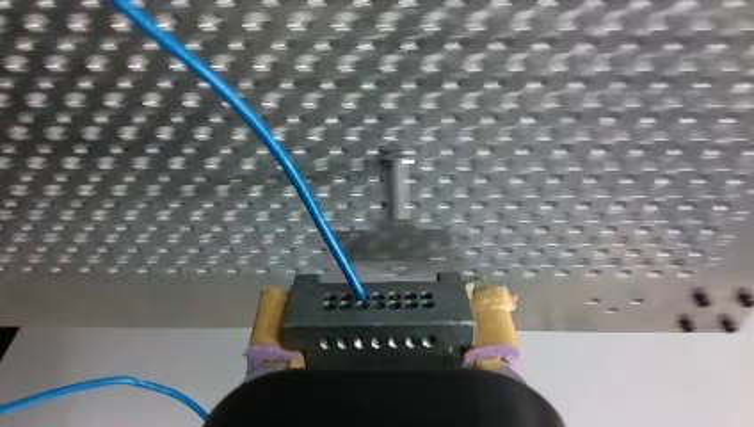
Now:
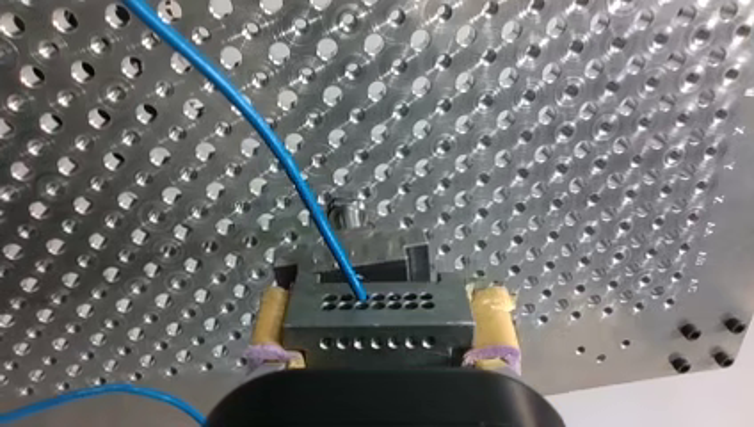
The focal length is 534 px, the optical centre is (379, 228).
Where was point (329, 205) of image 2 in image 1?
[379, 158]
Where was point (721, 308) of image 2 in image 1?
[737, 284]
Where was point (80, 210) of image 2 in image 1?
[165, 139]
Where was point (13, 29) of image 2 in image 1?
out of view
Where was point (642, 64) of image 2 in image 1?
[701, 61]
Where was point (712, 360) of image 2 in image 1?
[717, 325]
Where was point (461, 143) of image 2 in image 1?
[507, 117]
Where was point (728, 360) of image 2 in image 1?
[732, 327]
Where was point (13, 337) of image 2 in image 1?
[108, 231]
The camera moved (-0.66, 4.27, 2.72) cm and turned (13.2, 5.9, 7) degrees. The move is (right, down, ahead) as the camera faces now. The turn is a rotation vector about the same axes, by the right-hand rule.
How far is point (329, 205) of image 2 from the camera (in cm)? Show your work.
Same point in image 1: (379, 158)
Lens distortion: small
Without the rotation = (379, 158) rotated by (-13.2, -5.9, -7) degrees = (323, 285)
Shift in y = 285 - 205 = 80 px
Pixels from centre = 285 - 228 = 57 px
Depth = (focal length * move down - pixels from centre * move ahead) / shift = (534 * 4.27 - 57 * 2.72) / 80 = (2280.18 - 155.04) / 80 = 2125.14 / 80 = 26.6 cm
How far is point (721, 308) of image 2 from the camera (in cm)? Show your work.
Same point in image 1: (737, 284)
Lens distortion: small
Without the rotation = (737, 284) rotated by (-13.2, -5.9, -7) degrees = (686, 365)
Shift in y = 365 - 308 = 57 px
Pixels from centre = 365 - 228 = 137 px
Depth = (focal length * move down - pixels from centre * move ahead) / shift = (534 * 4.27 - 137 * 2.72) / 57 = (2280.18 - 372.64) / 57 = 1907.54 / 57 = 33.5 cm
